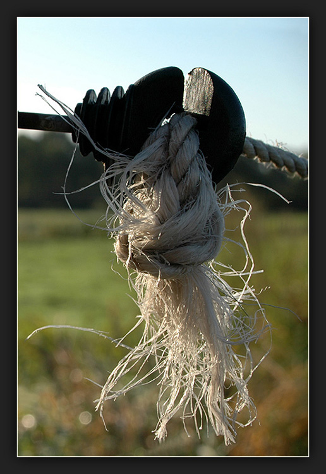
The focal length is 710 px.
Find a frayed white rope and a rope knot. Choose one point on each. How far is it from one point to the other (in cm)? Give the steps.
Frayed white rope: at (182, 281), depth ≈ 22.3 cm
Rope knot: at (170, 206), depth ≈ 21.6 cm
Gap across the image ≈ 2.3 cm
Depth gap = 22.3 − 21.6 = 0.7 cm
Distance = √(gap across the image² + depth gap²) = √(2.3² + 0.7²) = 2.4 cm
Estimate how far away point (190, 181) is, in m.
0.217
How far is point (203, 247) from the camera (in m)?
0.217
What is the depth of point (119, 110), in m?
0.219
